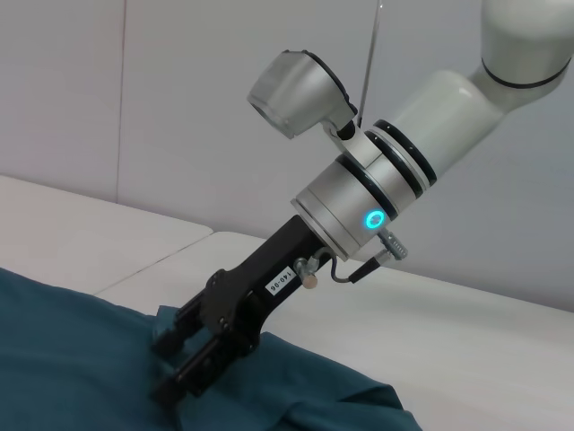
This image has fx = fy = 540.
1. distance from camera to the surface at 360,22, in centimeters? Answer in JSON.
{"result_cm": 72.0}
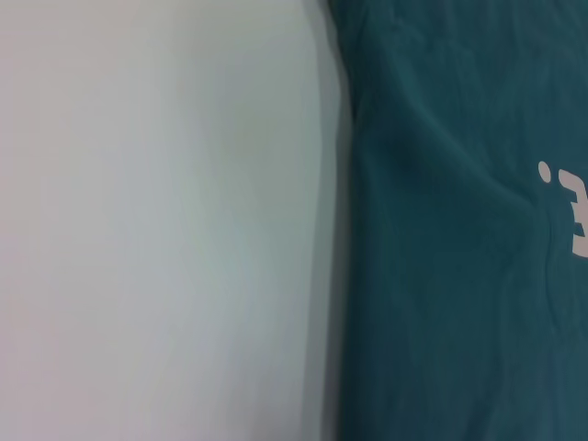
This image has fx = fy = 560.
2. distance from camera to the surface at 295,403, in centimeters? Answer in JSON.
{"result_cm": 20.2}
